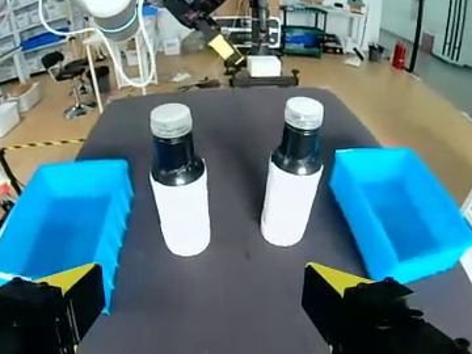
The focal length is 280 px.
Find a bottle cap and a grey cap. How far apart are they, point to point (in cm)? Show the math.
Bottle cap: pixel (304, 113), depth ≈ 26.0 cm
Grey cap: pixel (171, 119), depth ≈ 25.1 cm
Offset across the image ≈ 12.9 cm
Depth offset = 26.0 - 25.1 = 0.9 cm
Distance = sqrt(offset across the image^2 + depth offset^2) = sqrt(12.9^2 + 0.9^2) = 12.9 cm
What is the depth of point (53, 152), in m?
1.971
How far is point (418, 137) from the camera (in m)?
2.008
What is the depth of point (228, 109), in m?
0.691
